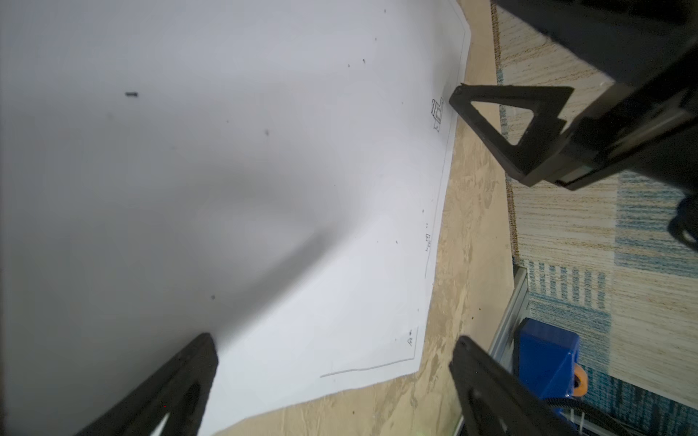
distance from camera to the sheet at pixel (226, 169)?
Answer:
9.6 cm.
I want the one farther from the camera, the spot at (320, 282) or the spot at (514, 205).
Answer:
The spot at (514, 205).
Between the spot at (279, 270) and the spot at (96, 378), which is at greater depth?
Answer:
The spot at (279, 270).
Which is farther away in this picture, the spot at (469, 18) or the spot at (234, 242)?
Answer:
The spot at (469, 18).
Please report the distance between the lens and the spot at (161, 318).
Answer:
8.5 cm.
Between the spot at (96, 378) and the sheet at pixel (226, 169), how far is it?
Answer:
7.4 cm.
